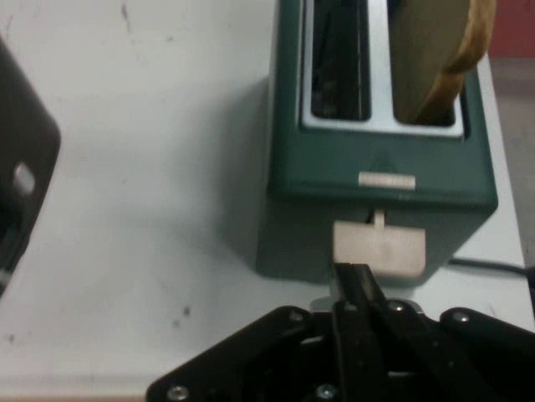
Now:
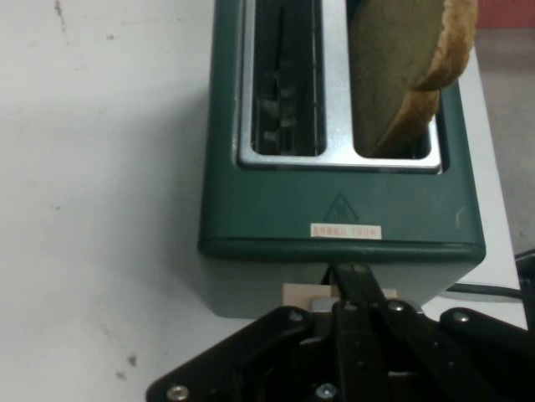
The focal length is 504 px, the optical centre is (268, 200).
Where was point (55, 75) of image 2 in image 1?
[121, 69]
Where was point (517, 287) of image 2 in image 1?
[523, 266]
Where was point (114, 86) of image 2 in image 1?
[172, 80]
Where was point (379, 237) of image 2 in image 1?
[413, 186]
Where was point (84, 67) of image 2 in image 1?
[146, 63]
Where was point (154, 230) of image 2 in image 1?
[205, 202]
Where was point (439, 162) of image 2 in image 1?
[461, 132]
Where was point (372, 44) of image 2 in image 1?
[407, 41]
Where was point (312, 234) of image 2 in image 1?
[359, 181]
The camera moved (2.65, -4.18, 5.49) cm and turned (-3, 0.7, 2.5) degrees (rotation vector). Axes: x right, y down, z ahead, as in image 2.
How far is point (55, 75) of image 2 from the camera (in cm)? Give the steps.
In image 1: (121, 69)
Lens distortion: small
With the camera's turn undone = (121, 69) rotated by (3, -0.7, -2.5) degrees = (106, 47)
Shift in x = 106 - 55 = 51 px
Pixels from centre = 106 - 268 = -162 px
Depth = (focal length * move right - pixels from centre * move ahead) / shift = (504 * 2.65 - (-162) * 5.49) / 51 = (1335.6 - (-889.38)) / 51 = 2224.98 / 51 = 43.6 cm
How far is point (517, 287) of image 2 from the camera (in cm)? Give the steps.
In image 1: (523, 266)
Lens distortion: small
With the camera's turn undone = (523, 266) rotated by (3, -0.7, -2.5) degrees = (516, 228)
Shift in y = 228 - 287 = -59 px
Pixels from centre = 228 - 200 = 28 px
Depth = (focal length * move down - pixels from centre * move ahead) / shift = (504 * (-4.18) - 28 * 5.49) / (-59) = (-2106.72 - 153.72) / (-59) = -2260.44 / (-59) = 38.3 cm
